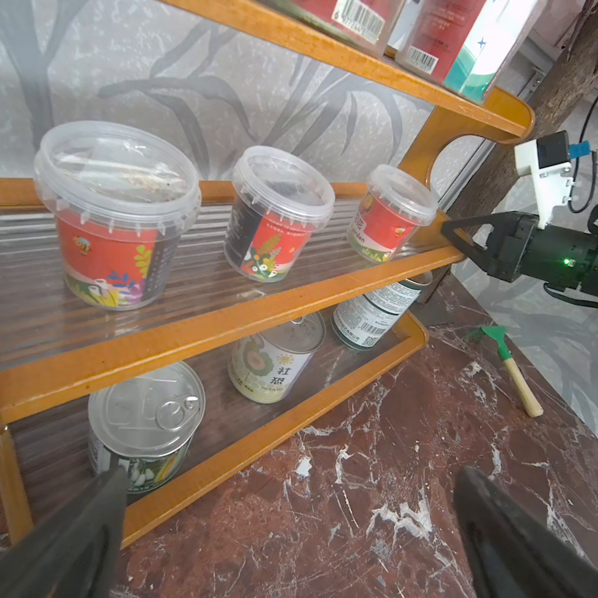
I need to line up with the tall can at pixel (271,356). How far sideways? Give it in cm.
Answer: 1.4 centimetres left
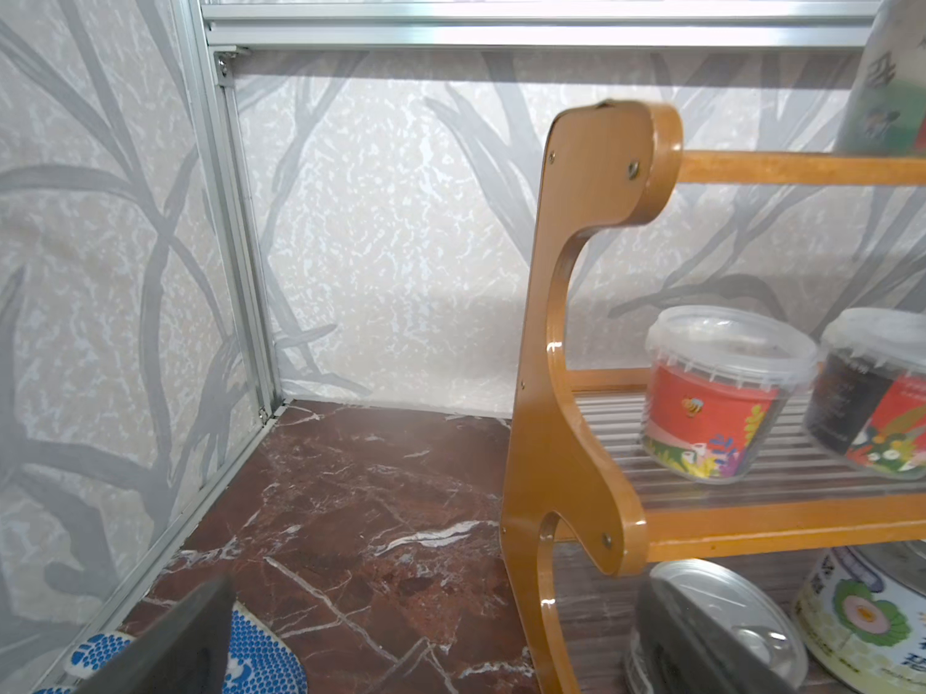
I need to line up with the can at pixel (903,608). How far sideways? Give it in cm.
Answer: 26.1 centimetres right
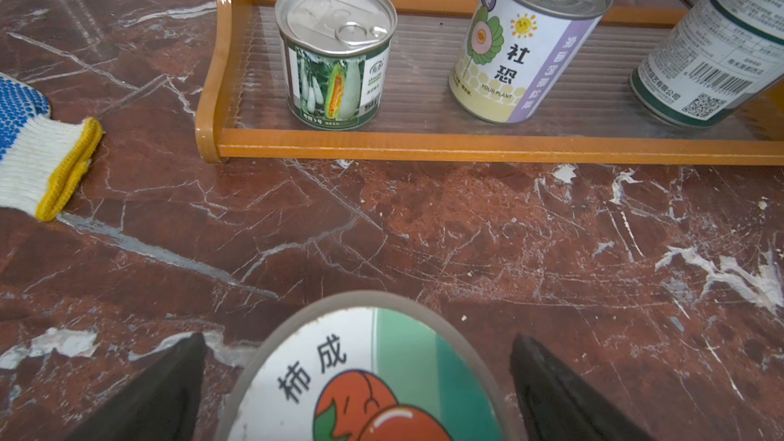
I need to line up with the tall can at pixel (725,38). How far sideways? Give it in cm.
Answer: 25.3 centimetres right
